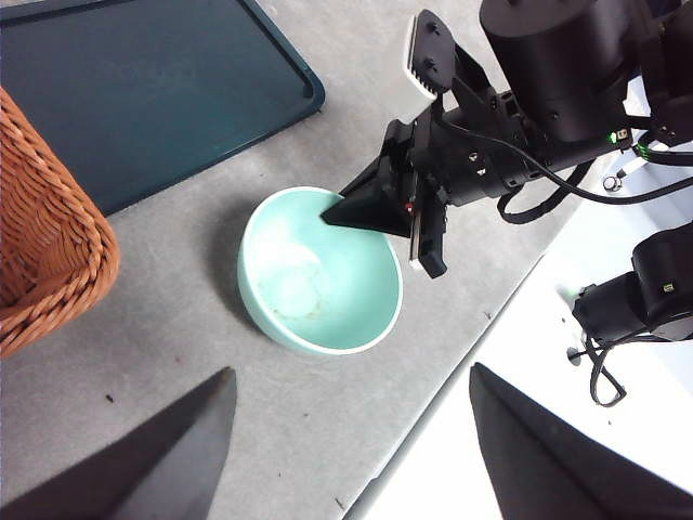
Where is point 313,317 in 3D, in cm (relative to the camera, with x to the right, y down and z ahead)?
(-3.1, 4.3, 37.0)

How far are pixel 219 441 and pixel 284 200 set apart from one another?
24.9cm

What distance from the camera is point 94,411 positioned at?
27.8 centimetres

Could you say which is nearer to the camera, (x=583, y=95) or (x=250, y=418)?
(x=583, y=95)

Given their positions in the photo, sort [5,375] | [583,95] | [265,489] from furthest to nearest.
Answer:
[265,489] → [5,375] → [583,95]

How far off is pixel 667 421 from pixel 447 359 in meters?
0.29

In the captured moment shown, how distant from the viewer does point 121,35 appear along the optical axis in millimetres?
386

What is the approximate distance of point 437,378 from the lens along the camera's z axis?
0.40 m

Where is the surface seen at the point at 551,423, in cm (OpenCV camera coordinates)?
(3.6, 3.0, 9.1)

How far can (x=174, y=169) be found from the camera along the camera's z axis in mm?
359

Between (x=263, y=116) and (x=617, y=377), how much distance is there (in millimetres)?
432

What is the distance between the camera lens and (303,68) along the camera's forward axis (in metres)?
0.47

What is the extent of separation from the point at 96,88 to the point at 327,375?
0.871ft

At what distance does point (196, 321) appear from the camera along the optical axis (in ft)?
1.07

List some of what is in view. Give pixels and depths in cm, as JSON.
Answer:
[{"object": "black tray", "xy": [141, 88], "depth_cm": 37.4}]

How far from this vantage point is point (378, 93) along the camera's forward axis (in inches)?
20.17

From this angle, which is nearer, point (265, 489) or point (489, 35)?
point (489, 35)

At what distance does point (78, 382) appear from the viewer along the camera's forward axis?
0.28m
